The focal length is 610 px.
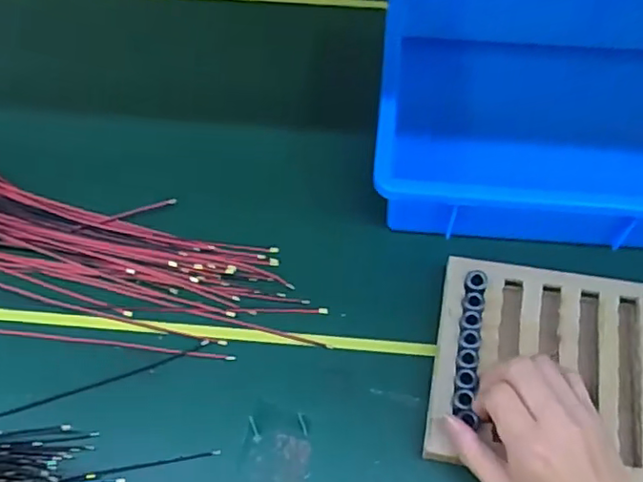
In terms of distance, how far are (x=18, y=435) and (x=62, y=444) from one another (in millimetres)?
35

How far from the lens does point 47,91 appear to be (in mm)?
725

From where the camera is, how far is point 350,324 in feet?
1.680

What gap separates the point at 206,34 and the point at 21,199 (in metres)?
0.284

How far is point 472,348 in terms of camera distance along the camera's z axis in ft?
1.523

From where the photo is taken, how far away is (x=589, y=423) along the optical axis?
38.4 centimetres

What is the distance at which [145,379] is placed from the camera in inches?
19.39

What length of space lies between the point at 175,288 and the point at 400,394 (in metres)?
0.217

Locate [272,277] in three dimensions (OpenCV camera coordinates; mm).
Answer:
(-43, 36, 540)

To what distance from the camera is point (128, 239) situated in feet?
1.848

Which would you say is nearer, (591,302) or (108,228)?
(591,302)

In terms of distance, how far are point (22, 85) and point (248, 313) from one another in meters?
0.402

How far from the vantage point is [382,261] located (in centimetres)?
54.4

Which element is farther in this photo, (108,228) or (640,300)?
(108,228)

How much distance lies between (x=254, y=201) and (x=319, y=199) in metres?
0.063

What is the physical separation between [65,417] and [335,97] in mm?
411

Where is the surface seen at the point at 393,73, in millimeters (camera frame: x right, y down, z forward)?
(74, -164, 663)

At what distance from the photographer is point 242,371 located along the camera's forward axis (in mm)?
495

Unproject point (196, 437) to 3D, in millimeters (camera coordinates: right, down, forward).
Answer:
(-100, 157, 464)

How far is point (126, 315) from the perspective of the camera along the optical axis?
1.732ft
